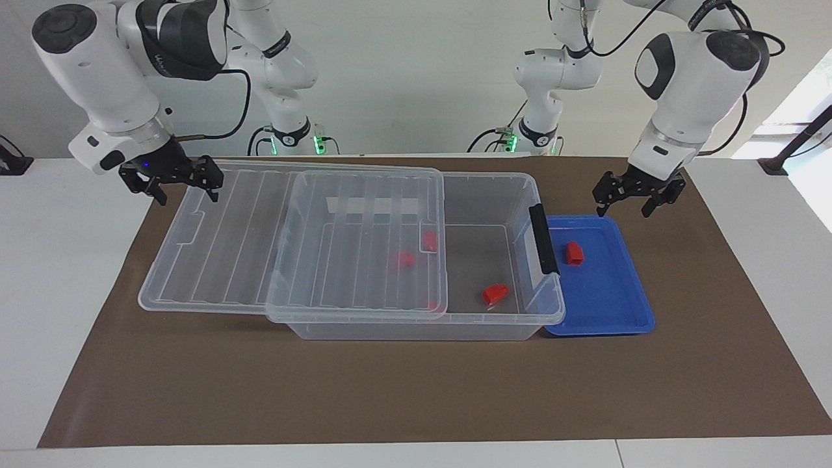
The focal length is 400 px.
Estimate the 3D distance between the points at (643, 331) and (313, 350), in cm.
74.7
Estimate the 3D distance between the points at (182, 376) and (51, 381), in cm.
26.9
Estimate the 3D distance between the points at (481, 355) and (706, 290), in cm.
60.6
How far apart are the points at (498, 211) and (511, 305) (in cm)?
29.1
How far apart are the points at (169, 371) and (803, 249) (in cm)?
161.6
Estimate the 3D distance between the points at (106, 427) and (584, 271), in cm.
110.2
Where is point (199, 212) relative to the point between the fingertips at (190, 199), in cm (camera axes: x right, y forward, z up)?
-5.4, 13.0, -1.9
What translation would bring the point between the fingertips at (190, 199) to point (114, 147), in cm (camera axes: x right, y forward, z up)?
1.1, -20.1, 5.2
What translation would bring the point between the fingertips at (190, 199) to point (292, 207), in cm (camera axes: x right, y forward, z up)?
14.2, 16.0, -0.4
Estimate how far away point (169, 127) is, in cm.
59.4
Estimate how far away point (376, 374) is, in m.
0.860
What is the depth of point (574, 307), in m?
0.954
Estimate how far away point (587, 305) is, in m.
0.961
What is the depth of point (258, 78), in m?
1.111
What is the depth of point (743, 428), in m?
0.813
